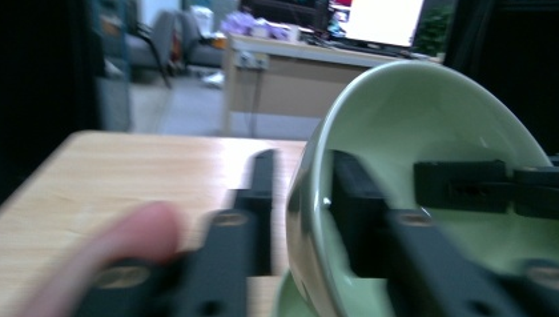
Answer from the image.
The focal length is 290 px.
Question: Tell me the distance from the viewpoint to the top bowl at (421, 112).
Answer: That's 0.14 meters.

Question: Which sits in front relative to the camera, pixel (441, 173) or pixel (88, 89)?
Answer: Pixel (441, 173), I think.

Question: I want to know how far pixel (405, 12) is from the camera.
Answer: Pixel (405, 12) sits about 1.52 meters away.

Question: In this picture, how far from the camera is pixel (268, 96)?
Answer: It's roughly 1.63 meters from the lens.

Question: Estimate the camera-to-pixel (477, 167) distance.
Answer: 0.12 meters or so.

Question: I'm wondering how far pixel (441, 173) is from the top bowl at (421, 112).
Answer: That's roughly 0.03 meters.

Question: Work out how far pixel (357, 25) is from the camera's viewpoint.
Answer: That's 1.58 meters.

